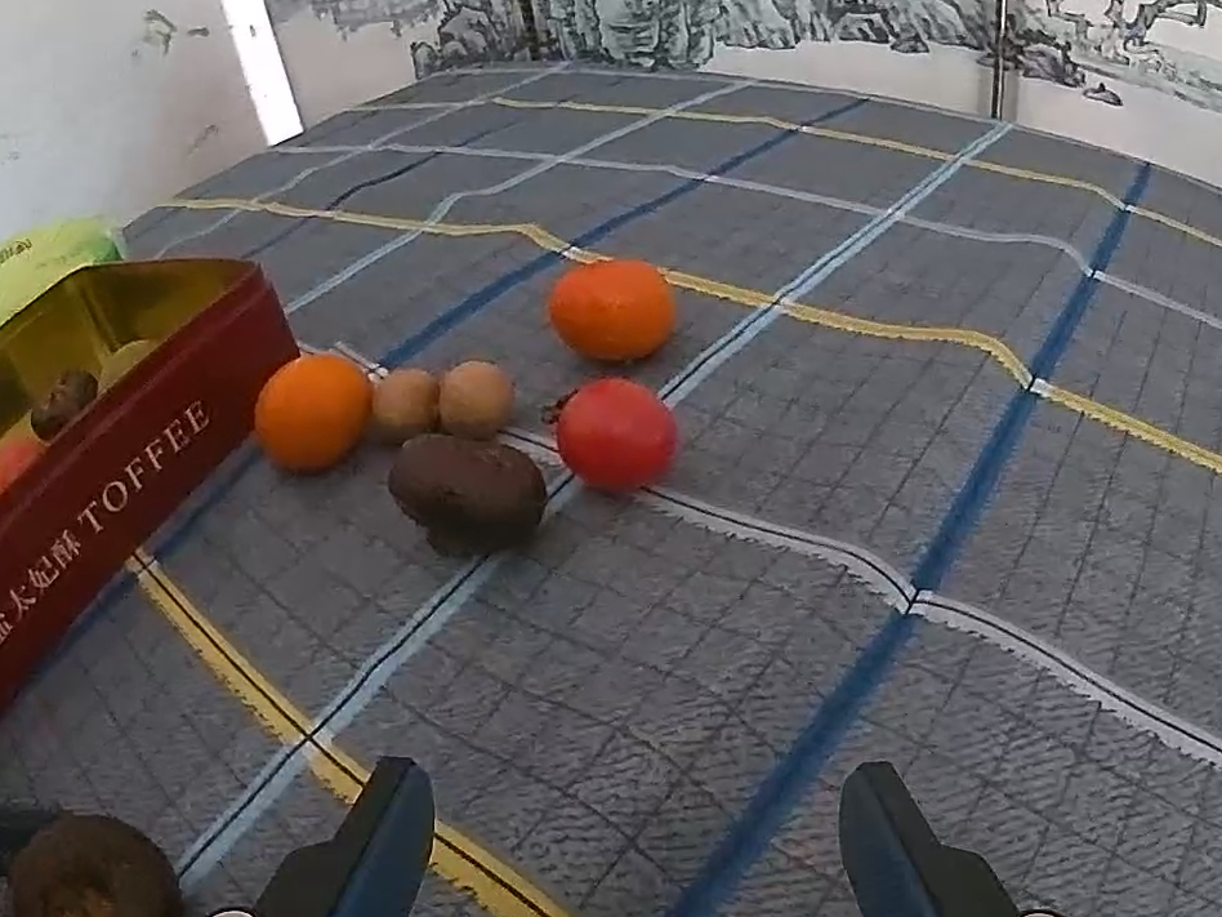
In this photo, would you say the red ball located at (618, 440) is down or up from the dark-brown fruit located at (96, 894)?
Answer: Up.
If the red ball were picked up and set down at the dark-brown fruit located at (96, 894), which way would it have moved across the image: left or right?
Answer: Left.
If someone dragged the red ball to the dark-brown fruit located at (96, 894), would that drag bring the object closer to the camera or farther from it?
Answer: Closer.
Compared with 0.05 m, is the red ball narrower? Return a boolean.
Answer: True
